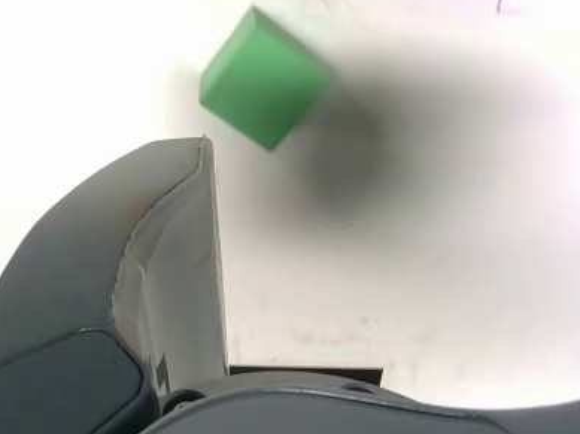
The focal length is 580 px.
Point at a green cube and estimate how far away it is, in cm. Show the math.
Pixel: (264, 81)
Edges: (229, 123), (295, 40)
Size in the image = sqrt((295 - 229)^2 + (123 - 40)^2) = 106 px
Real size ≈ 4.4 cm
Distance from the camera = focal length * real size / size in the image = 580 * 4.4 / 106 = 24.1 cm
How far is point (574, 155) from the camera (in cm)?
29.2
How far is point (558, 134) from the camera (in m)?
0.287
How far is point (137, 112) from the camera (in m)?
0.287
